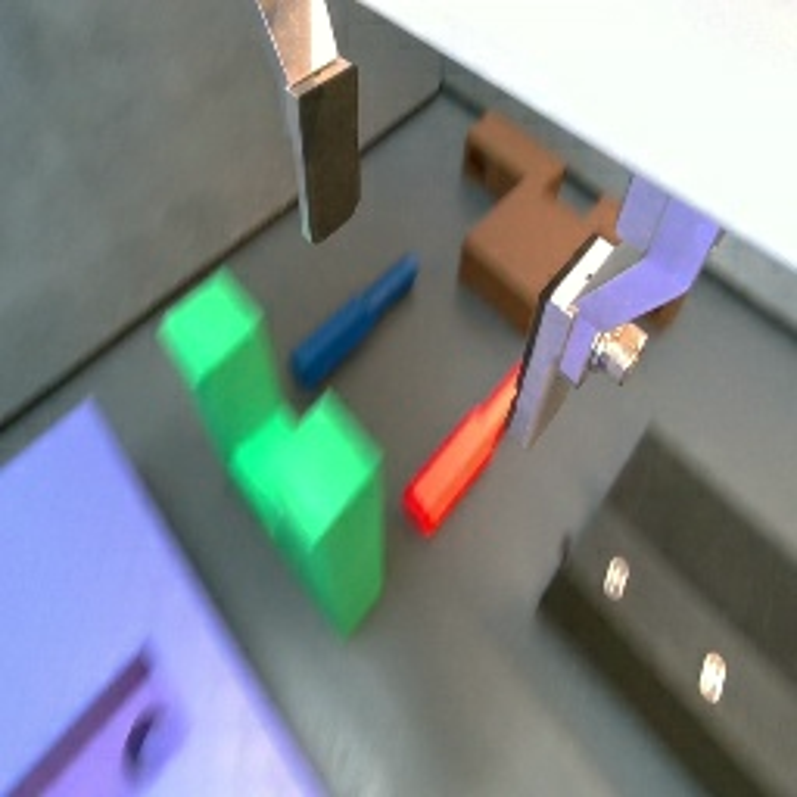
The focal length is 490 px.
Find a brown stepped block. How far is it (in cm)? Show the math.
Pixel: (530, 238)
Endpoints: (465, 282), (562, 160)
Span in pixels = √((562 - 465)² + (282 - 160)²) = 156 px
True span ≈ 10.3 cm
Distance = focal length × true span / span in pixels = 490 × 10.3 / 156 = 32.4 cm
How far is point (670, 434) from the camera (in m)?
0.29
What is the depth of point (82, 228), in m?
0.30
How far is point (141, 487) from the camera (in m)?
0.28
